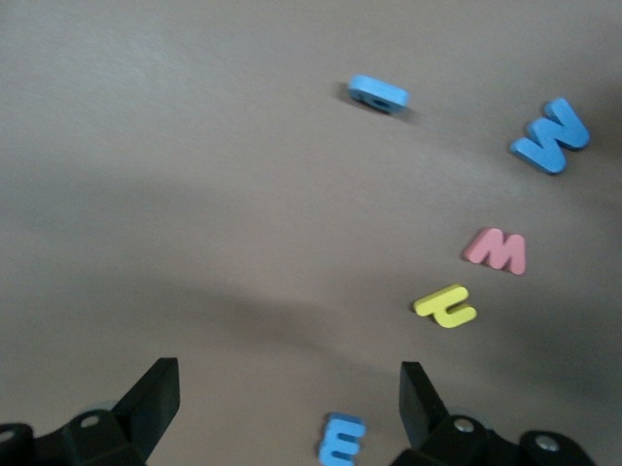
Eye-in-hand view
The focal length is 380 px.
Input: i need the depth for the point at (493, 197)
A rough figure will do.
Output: Estimated at 23cm.
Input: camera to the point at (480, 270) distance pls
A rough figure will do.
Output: It's about 24cm away.
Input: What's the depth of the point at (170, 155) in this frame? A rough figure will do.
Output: It's about 23cm away.
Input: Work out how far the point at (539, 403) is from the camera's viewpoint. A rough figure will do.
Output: Roughly 25cm.
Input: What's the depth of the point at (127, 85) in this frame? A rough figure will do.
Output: Estimated at 22cm.
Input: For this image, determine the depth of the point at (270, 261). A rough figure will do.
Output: Depth: 24cm.
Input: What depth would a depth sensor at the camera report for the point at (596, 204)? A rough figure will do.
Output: Somewhere near 23cm.
